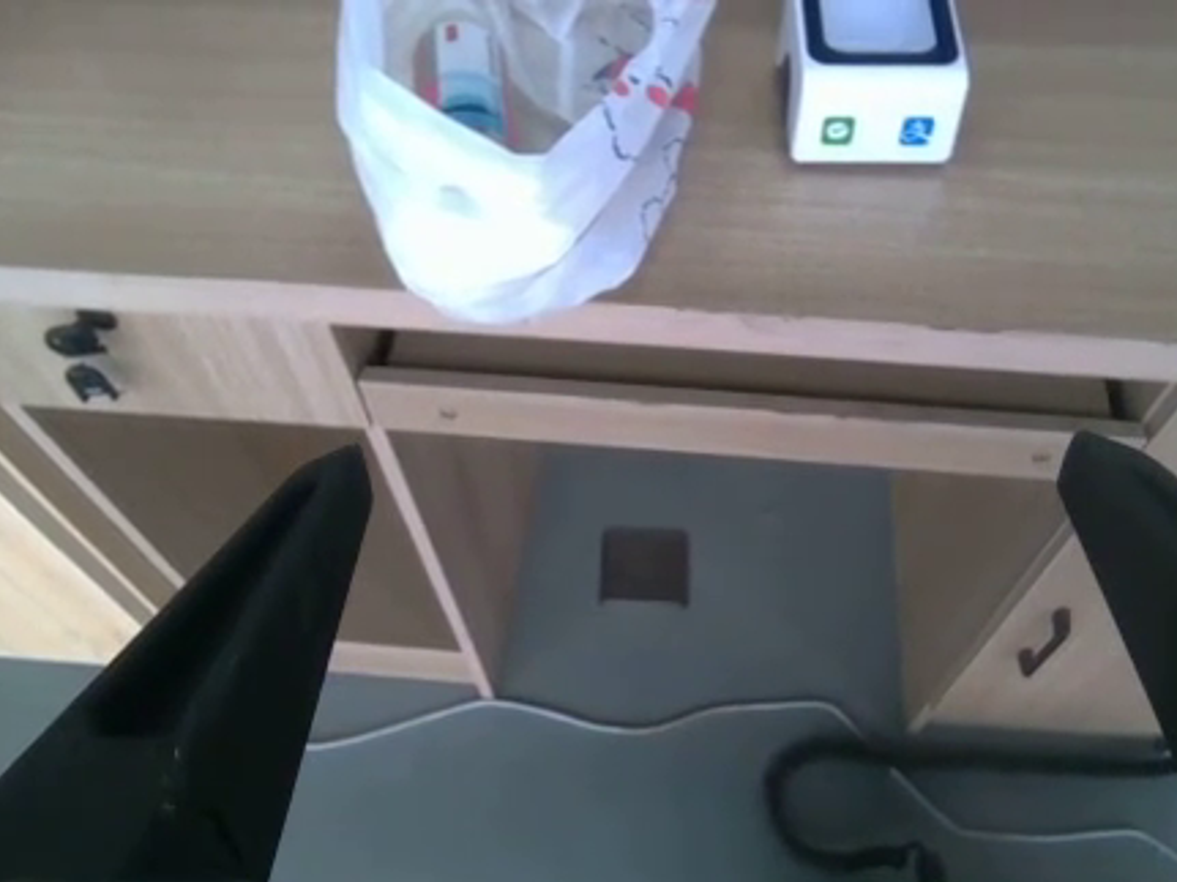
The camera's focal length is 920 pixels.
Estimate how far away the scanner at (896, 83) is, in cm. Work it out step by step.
Physical size: about 10.0 cm
Edges: (785, 83), (968, 83)
Apparent size = 968 - 785 = 183 px
Distance = focal length * physical size / apparent size = 920 * 10.0 / 183 = 50.3 cm
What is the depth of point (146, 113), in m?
0.578
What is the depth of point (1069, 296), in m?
0.486
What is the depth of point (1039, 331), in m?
0.472
